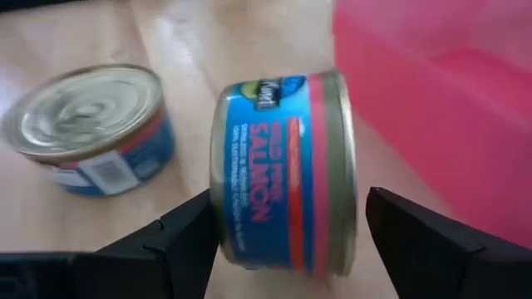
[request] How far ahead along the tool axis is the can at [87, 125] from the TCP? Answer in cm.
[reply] 4
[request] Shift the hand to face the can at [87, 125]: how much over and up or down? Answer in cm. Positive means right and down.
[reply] -11, -2
